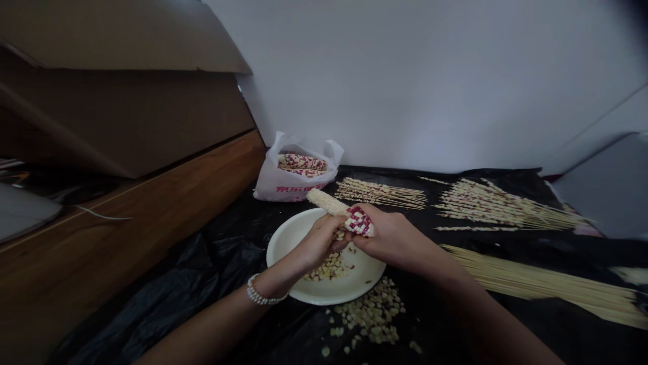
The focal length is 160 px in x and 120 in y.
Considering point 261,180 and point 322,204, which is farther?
point 261,180

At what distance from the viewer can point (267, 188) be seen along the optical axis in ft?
1.31

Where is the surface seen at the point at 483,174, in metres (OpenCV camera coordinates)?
(0.502, -0.046, 0.516)

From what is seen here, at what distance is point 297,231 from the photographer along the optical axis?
1.046ft

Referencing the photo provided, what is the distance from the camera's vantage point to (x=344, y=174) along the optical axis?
1.900ft

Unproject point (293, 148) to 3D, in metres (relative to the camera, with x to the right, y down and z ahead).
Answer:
(-0.124, -0.165, 0.542)

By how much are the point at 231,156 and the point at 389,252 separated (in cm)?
49.6

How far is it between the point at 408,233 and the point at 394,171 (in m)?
0.45

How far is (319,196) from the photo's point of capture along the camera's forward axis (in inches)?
10.56

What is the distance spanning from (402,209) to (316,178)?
26.2 cm

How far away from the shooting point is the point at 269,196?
1.453 feet

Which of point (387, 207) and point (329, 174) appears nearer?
point (329, 174)

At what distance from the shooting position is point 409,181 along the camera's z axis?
1.769 ft

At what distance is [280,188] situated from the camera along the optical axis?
1.285 feet

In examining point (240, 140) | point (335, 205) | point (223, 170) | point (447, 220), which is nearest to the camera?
point (335, 205)

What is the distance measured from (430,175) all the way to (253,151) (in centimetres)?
62.7

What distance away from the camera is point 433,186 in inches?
19.90

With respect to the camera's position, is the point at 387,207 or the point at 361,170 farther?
the point at 361,170

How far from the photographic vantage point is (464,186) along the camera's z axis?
0.49m

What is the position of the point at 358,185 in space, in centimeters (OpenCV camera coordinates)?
(8.8, 0.2, 49.1)

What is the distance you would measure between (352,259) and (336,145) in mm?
359

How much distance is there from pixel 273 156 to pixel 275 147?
1.06 inches

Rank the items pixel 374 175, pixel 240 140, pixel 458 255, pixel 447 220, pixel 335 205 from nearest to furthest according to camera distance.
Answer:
pixel 335 205 → pixel 458 255 → pixel 447 220 → pixel 240 140 → pixel 374 175
